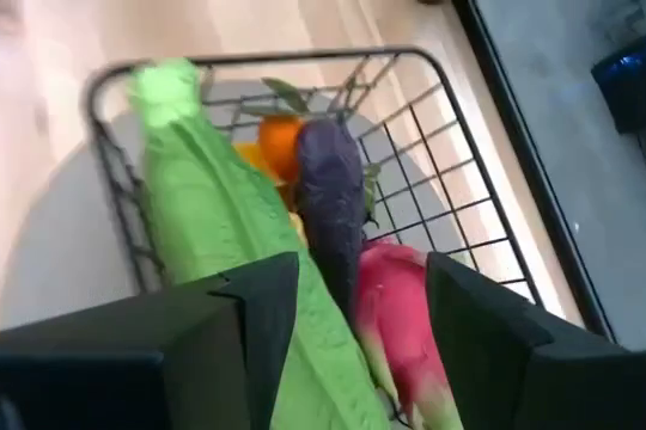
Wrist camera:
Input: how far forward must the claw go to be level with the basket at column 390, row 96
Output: about 369 millimetres
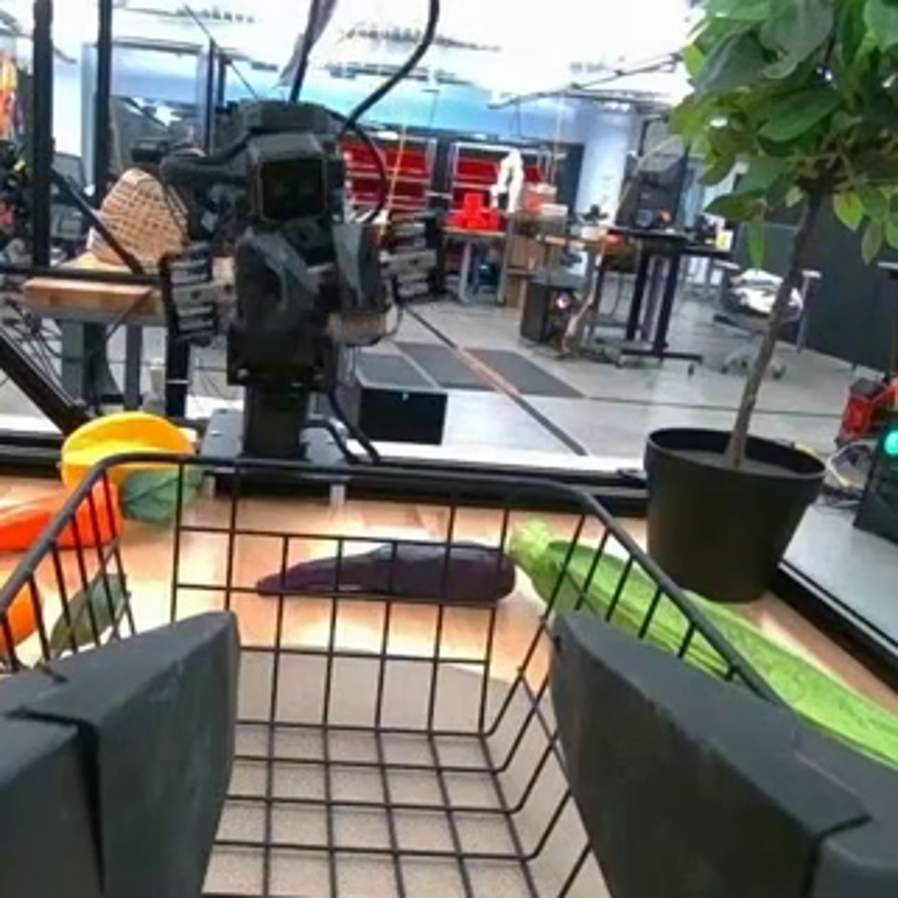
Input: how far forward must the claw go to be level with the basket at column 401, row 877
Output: about 178 millimetres
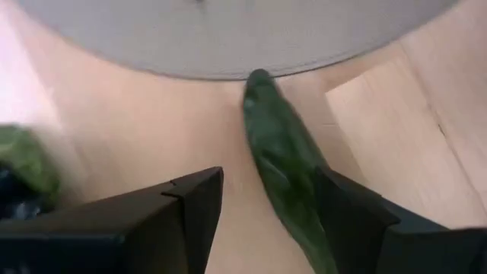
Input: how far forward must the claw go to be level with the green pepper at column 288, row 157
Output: about 17 millimetres
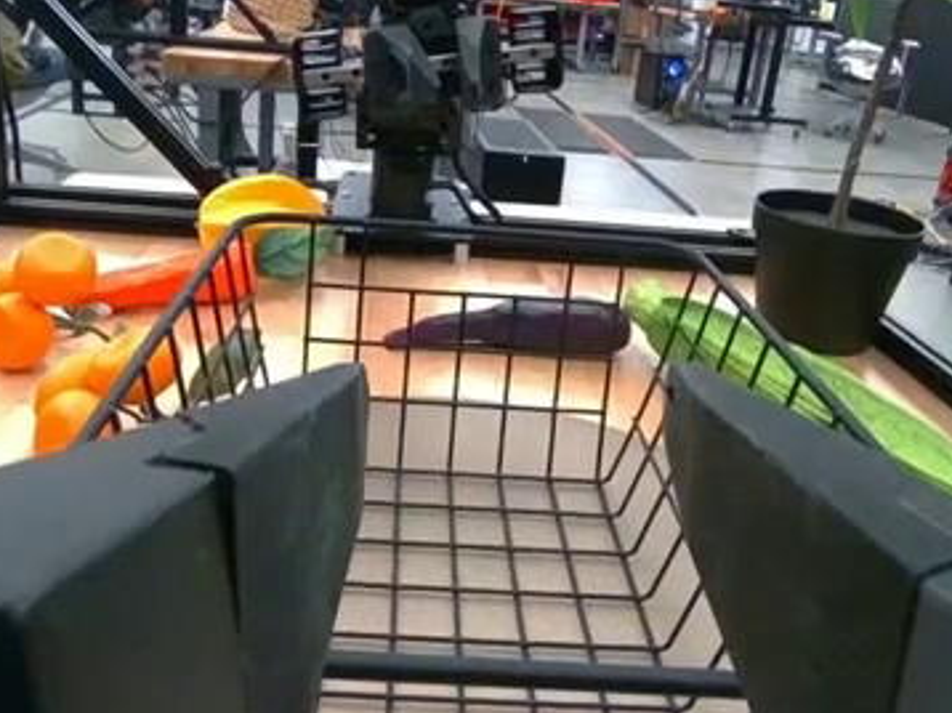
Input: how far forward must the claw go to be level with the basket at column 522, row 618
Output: about 178 millimetres
